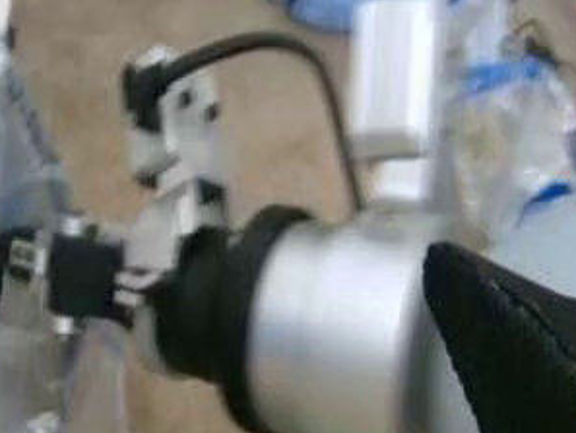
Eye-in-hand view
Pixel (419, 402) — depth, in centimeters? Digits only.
19.9
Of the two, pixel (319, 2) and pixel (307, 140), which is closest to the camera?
pixel (307, 140)
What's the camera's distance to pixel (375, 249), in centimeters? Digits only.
20.7
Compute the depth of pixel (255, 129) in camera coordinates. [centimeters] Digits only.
101.9
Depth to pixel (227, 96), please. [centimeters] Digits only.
102.2
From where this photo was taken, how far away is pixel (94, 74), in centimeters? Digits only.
90.9
